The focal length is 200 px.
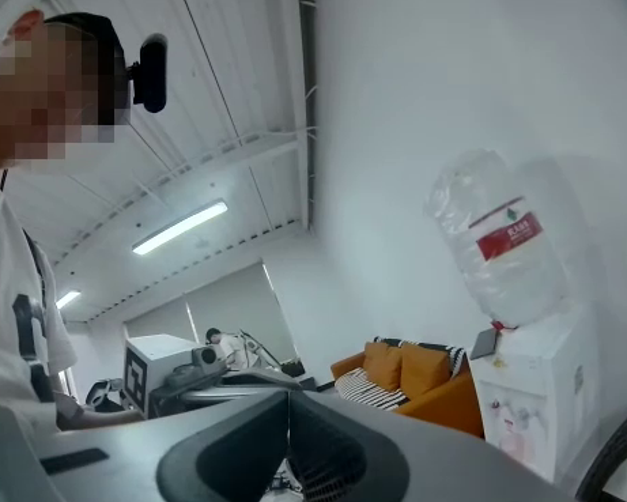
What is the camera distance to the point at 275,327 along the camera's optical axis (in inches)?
125.22

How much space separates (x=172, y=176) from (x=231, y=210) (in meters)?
0.986

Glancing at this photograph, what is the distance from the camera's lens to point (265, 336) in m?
3.117

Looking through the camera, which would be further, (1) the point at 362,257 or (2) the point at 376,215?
(1) the point at 362,257

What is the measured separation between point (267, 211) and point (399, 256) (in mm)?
2213

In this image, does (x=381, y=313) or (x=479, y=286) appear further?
(x=381, y=313)

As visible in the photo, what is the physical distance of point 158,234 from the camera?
1806mm

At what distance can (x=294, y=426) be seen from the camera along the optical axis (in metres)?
0.084

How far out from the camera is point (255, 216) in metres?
3.086

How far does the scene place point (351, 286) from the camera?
2.701 m

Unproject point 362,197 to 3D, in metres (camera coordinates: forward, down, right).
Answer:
(1.667, -0.432, 0.396)

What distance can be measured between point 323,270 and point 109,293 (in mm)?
3851

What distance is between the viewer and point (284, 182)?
2702 millimetres

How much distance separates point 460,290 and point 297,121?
181.0 centimetres

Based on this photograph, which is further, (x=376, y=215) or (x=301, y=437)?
(x=376, y=215)

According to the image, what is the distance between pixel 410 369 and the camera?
120.0 cm

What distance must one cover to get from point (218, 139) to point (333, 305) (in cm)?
263.9

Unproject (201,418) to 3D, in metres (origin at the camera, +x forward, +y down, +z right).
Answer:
(0.057, 0.065, -0.043)

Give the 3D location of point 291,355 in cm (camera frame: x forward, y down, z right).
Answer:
(301.4, 168.7, -33.3)

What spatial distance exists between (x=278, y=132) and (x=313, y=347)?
2.856 m

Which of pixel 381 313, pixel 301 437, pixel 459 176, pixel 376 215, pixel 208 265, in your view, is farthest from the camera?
pixel 208 265

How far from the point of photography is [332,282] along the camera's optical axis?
3.259 meters

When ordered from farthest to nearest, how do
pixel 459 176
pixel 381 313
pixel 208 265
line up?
pixel 208 265 → pixel 381 313 → pixel 459 176
